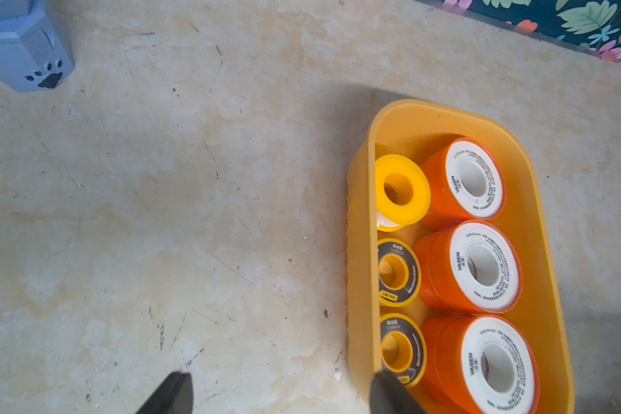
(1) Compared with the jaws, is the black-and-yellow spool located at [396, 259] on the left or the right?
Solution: Going by the photo, right.
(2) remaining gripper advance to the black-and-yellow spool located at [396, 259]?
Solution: About 0.160 m.
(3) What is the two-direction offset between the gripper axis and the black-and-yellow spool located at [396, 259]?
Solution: Go 0.096 m right and 0.069 m down.
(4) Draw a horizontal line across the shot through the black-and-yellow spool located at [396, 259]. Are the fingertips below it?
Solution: Yes.
